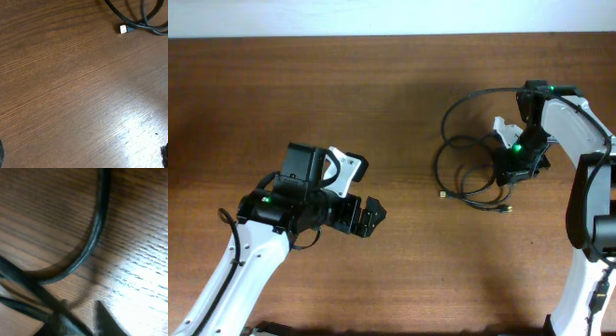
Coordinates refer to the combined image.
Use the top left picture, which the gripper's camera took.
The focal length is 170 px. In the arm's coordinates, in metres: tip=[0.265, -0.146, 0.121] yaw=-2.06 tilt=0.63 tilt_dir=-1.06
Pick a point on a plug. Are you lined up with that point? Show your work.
Plug: pixel (124, 28)
Where the gripper would land if lowered straight down: (48, 120)
Gap right in the image ≈ 0.113 m
Gap up in the image ≈ 0.141 m
Image right, in the arm's axes = (cos(yaw), sin(yaw)) = (cos(-2.06), sin(-2.06)) = (-0.470, -0.883)
Image up, in the arm's axes = (-sin(yaw), cos(yaw)) = (0.883, -0.470)
Move = gap right · image right + gap up · image up = 0.113 · (-0.470, -0.883) + 0.141 · (0.883, -0.470) = (0.071, -0.166) m
Goal = tip + move = (0.265, -0.146) + (0.071, -0.166) = (0.336, -0.312) m
Length of the move = √(0.071² + (-0.166)²) = 0.181 m
Lined up (within 0.02 m)? 0.181 ≥ 0.02, so no
